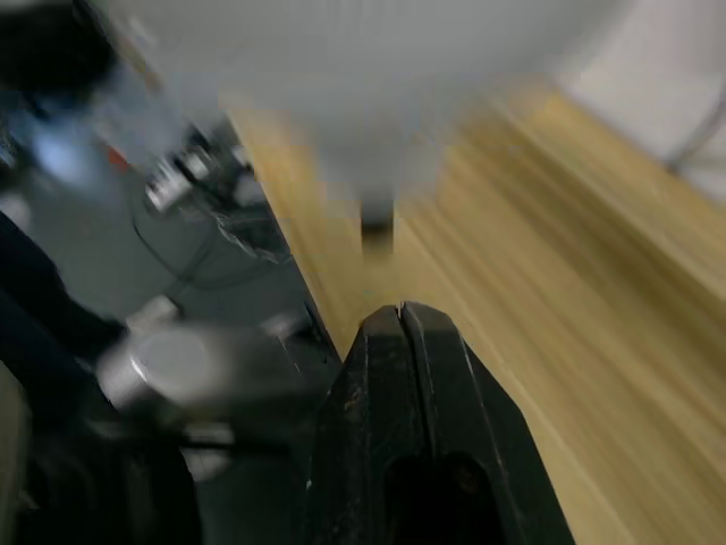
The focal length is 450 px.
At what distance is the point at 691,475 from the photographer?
0.243 metres

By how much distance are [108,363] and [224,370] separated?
9.3 centimetres

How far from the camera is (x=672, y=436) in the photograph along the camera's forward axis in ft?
0.836

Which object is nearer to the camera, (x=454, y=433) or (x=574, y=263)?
(x=454, y=433)

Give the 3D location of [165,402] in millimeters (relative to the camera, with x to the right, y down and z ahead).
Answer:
(-161, 107, 364)

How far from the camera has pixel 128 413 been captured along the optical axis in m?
0.360

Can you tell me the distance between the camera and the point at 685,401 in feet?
0.864

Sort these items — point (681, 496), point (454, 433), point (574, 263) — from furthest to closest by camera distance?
point (574, 263)
point (681, 496)
point (454, 433)

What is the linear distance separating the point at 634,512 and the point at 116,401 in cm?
36.2

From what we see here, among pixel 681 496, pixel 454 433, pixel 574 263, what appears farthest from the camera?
pixel 574 263

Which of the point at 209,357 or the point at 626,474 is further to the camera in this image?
the point at 209,357

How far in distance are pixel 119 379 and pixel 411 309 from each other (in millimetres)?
346

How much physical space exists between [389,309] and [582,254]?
0.284 meters

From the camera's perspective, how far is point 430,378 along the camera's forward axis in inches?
2.71

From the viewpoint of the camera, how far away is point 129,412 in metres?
0.360

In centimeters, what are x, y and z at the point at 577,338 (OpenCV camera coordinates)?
(14.2, 4.5, 29.4)

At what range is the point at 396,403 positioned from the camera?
6.5 cm

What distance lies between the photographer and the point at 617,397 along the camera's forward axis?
0.888 ft

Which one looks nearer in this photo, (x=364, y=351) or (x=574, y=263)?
(x=364, y=351)

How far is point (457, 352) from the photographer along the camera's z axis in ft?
0.245

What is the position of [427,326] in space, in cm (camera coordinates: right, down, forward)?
(1.1, 1.0, 8.0)
